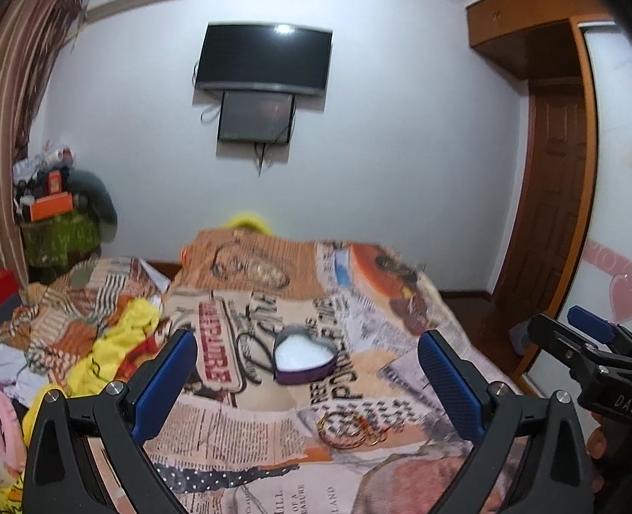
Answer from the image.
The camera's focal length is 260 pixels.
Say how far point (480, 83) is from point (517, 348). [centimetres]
The actual distance between point (480, 83) and point (517, 348) is close to 189.5 centimetres.

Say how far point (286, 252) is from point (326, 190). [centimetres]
The actual distance between point (286, 252) and point (326, 190) is close to 75.9 centimetres.

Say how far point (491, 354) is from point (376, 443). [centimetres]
The actual distance between point (491, 354) and point (376, 443) is close to 158.9 centimetres.

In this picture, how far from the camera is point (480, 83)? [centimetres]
The z-distance from the camera to point (480, 83) is 138.0 centimetres.

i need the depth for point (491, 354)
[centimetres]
The camera sees point (491, 354) at a depth of 133.9 centimetres.

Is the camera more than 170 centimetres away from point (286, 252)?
no

